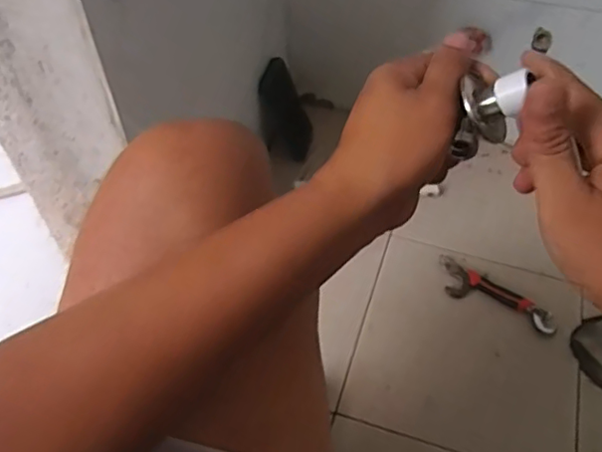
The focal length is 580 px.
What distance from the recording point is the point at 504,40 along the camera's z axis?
88.7 centimetres

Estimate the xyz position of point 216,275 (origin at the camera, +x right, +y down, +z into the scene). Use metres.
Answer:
(-0.044, 0.026, 0.308)

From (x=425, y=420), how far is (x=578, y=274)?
1.763 ft

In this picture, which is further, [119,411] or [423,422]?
[423,422]

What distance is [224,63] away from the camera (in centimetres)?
80.7

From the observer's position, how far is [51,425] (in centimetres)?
27.6

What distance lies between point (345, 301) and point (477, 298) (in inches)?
7.72

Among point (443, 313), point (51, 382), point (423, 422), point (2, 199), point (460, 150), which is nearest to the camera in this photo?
point (51, 382)

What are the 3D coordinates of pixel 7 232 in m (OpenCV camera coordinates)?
(-0.464, 0.009, 0.932)

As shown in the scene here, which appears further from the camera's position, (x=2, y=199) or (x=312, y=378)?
(x=2, y=199)

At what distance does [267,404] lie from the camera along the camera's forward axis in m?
0.382

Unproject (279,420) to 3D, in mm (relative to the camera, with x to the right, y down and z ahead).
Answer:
(-14, 129, 391)

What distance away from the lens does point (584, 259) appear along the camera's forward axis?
267mm

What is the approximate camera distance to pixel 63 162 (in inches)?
24.28

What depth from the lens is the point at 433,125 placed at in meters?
0.307

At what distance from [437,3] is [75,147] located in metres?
0.595

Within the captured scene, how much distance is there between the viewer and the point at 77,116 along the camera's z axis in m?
0.543

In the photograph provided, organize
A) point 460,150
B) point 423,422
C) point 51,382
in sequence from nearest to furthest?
1. point 51,382
2. point 460,150
3. point 423,422

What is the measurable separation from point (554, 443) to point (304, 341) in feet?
1.585

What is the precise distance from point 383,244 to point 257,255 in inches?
23.84

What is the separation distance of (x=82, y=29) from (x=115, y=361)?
0.290 m

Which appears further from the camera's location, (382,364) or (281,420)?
(382,364)

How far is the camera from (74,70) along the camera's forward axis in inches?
19.47
